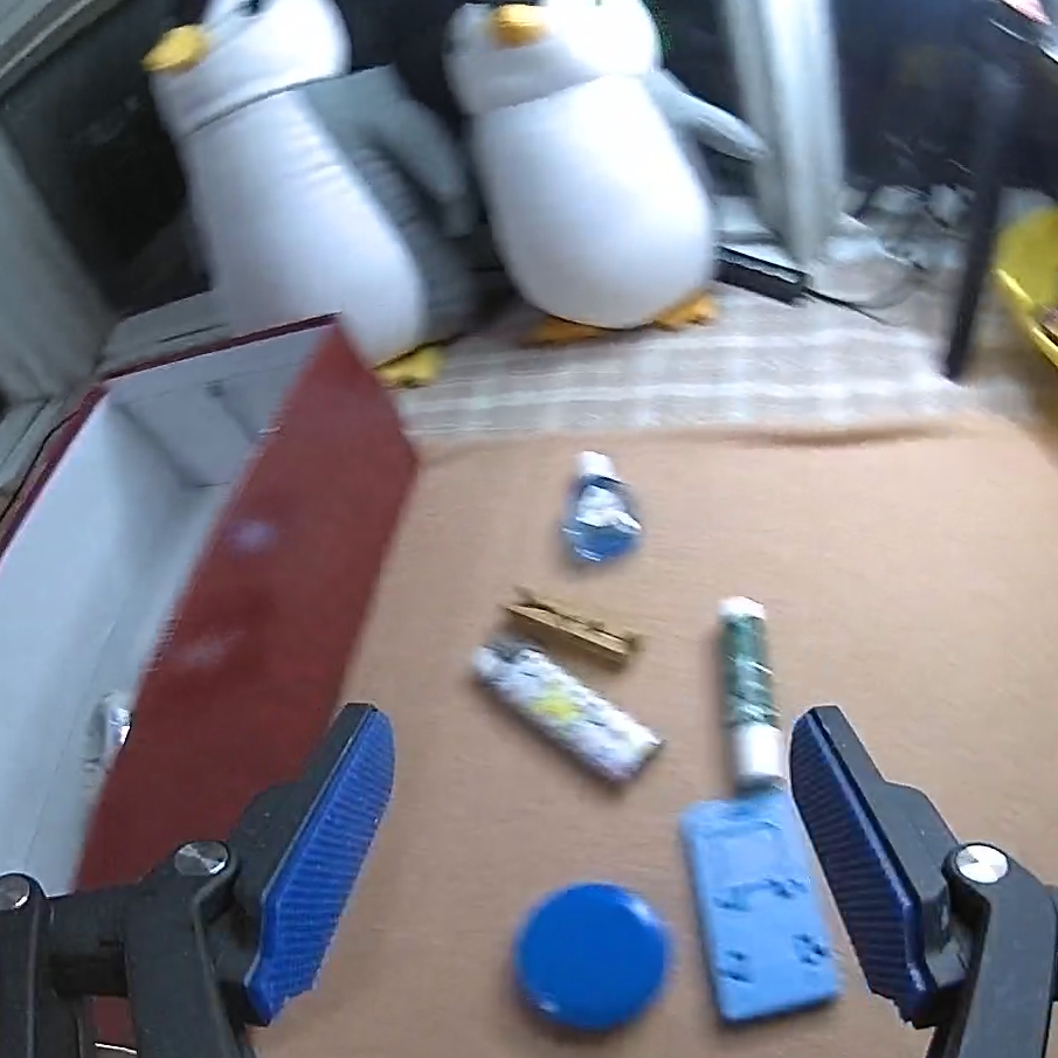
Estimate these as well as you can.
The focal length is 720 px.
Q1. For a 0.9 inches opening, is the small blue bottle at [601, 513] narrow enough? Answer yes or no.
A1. No

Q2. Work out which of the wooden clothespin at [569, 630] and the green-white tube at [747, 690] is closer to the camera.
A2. The green-white tube

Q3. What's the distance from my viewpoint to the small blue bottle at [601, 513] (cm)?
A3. ~30.9 centimetres

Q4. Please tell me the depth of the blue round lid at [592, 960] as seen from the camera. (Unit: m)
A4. ~0.200 metres

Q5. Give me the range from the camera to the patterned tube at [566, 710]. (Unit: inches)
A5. ~10.4 inches

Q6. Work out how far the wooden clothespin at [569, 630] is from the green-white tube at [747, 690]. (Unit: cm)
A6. ~7.5 centimetres

